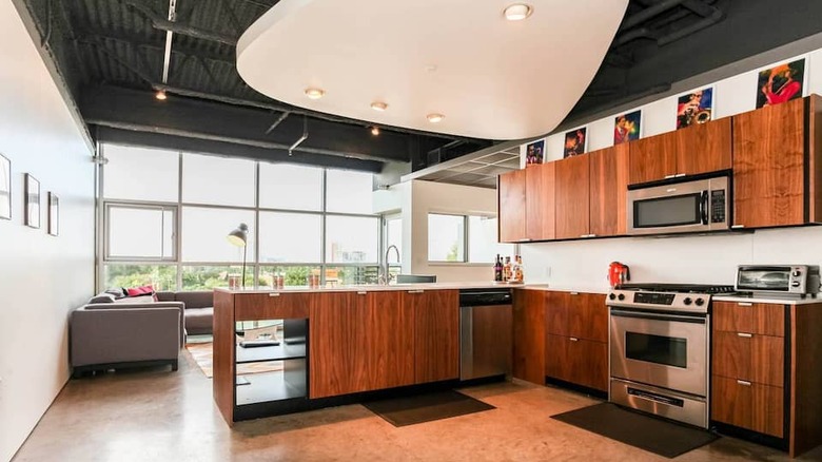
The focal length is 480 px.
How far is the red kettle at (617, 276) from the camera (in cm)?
441.4
